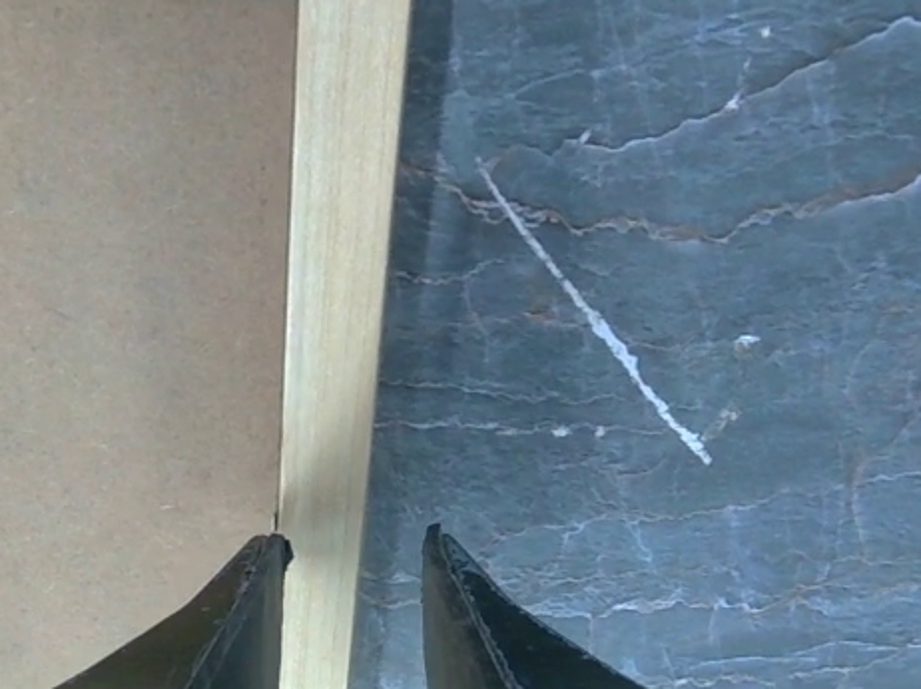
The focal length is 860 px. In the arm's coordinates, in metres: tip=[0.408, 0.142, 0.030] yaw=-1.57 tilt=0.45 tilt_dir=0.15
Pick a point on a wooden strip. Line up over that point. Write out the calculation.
Wooden strip: at (343, 263)
Spot straight below the gripper: (356, 519)
Gap right in the image ≈ -0.001 m
Gap up in the image ≈ 0.048 m
Image right, in the arm's axes = (cos(yaw), sin(yaw)) = (cos(-1.57), sin(-1.57)) = (0.001, -1.000)
Image up, in the arm's axes = (-sin(yaw), cos(yaw)) = (1.000, 0.001)
Move = gap right × image right + gap up × image up = -0.001 × (0.001, -1.000) + 0.048 × (1.000, 0.001) = (0.048, 0.001) m
Goal = tip + move = (0.408, 0.142) + (0.048, 0.001) = (0.456, 0.143) m
Length of the move = √(0.048² + 0.001²) = 0.048 m
Lined up to begin with (within 0.02 m)? 0.048 ≥ 0.02, so no
